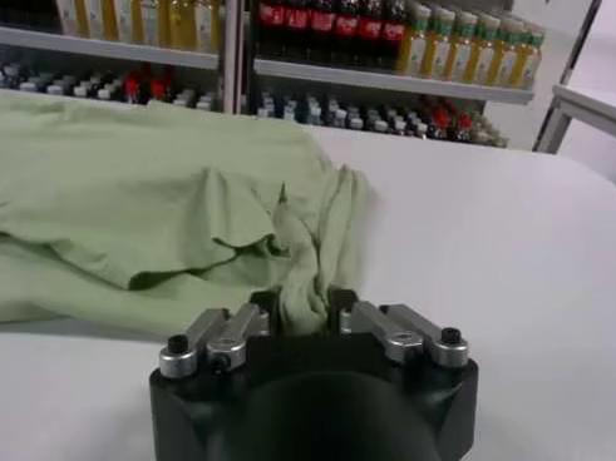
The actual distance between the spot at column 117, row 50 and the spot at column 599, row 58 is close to 1.949 meters.
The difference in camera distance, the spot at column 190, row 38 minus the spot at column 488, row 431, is 1.021 meters.
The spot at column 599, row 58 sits 1.812 meters from the camera.
